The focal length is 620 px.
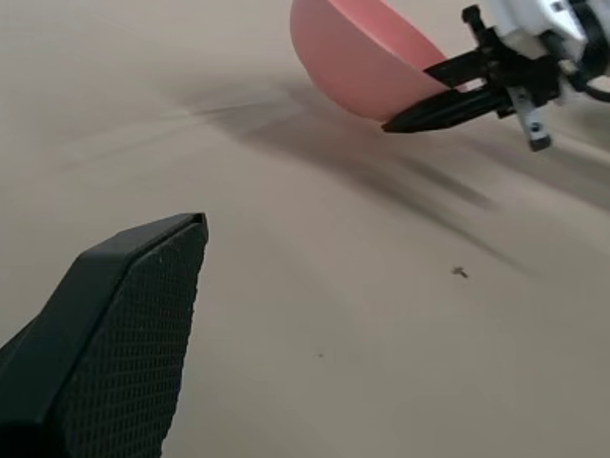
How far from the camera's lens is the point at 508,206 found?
34.3 cm

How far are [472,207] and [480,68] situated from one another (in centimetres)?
8.3

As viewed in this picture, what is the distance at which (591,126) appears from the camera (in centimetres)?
44.4

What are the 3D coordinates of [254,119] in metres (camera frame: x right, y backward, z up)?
(-0.033, -0.412, 0.073)

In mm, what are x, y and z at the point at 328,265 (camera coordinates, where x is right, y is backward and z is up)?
(12, -293, -17)

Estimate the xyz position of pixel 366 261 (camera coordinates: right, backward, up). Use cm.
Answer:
(3.0, -29.8, -1.5)

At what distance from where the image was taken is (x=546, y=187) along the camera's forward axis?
1.189 ft

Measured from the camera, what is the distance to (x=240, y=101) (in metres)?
0.44

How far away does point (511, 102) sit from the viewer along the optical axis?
1.136 ft

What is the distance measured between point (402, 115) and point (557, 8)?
109 mm

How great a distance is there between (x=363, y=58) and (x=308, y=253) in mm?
128

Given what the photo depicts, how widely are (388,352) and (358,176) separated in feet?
0.45

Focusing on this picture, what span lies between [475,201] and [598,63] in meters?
0.10

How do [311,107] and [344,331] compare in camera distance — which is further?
[311,107]

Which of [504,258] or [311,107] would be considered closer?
[504,258]

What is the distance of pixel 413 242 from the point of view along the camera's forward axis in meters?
0.31

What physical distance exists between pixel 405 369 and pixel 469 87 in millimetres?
210

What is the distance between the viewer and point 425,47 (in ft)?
1.43

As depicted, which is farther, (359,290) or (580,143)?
(580,143)

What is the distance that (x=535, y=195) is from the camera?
355mm

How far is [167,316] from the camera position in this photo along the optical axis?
0.286 feet
